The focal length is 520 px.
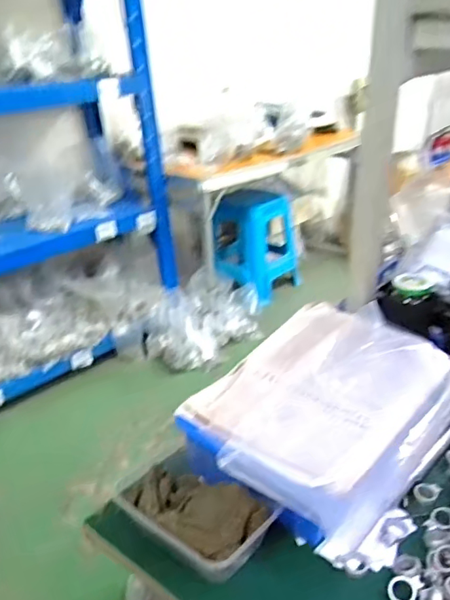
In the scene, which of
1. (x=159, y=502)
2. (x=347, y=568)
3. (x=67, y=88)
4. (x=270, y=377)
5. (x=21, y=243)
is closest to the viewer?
(x=347, y=568)

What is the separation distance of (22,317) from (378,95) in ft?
5.501

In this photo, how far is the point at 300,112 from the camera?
2687 millimetres

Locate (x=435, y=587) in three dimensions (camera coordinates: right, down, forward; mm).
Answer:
(192, 262, 425)

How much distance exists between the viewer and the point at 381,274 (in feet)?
3.202

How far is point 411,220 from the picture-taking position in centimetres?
95.0

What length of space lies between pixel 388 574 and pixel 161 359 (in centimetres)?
175.2

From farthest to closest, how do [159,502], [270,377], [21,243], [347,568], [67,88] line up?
[67,88] > [21,243] > [270,377] > [159,502] > [347,568]

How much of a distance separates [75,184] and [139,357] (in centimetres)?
70.6

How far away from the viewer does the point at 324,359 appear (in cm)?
62.3

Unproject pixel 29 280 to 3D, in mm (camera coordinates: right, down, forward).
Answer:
(-773, -58, 2139)

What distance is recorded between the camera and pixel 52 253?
79.72 inches

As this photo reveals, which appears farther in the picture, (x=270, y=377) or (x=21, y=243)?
(x=21, y=243)

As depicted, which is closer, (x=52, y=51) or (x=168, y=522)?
(x=168, y=522)

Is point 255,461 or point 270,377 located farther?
point 270,377

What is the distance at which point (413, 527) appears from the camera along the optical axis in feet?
1.670

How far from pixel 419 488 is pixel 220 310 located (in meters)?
1.782

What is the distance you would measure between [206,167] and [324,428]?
184.9cm

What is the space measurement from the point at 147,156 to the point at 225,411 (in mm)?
1691

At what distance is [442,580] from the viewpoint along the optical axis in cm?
43.3

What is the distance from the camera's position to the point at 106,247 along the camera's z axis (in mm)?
2318

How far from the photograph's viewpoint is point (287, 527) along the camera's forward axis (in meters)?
0.508

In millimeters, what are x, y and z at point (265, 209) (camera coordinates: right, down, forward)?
(194, -395, 2473)
